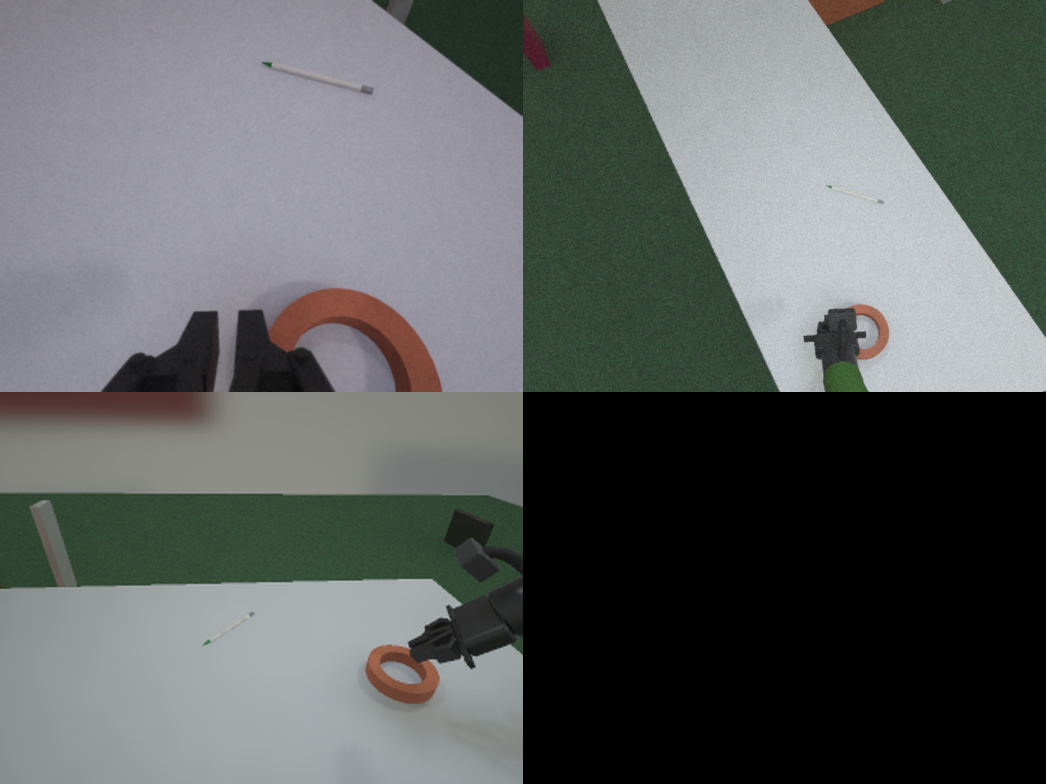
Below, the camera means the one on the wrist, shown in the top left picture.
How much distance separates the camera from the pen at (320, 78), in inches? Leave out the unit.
15.3
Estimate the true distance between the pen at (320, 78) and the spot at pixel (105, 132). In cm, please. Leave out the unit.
26.1
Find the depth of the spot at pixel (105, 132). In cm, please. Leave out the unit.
33.3
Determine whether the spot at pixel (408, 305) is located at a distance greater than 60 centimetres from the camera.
No
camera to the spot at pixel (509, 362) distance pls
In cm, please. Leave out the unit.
22.4
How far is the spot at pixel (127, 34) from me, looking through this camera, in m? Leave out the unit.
0.438
